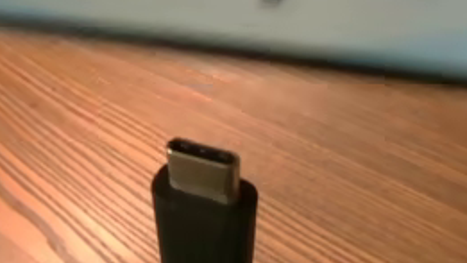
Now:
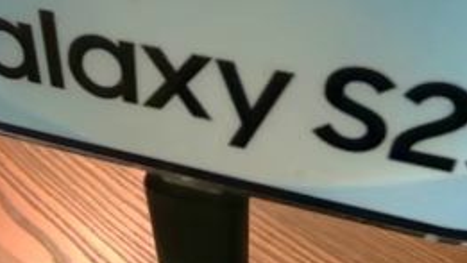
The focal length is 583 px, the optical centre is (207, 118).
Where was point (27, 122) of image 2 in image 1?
moved
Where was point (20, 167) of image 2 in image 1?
[11, 150]
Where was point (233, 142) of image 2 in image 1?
moved
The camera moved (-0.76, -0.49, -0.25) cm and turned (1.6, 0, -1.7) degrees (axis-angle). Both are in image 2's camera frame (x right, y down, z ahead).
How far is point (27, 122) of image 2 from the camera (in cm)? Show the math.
Same point in image 1: it moved, so can't triangulate
Estimated depth ≈ 6.4 cm
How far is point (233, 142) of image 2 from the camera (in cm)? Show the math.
Same point in image 1: it moved, so can't triangulate
Estimated depth ≈ 5.8 cm
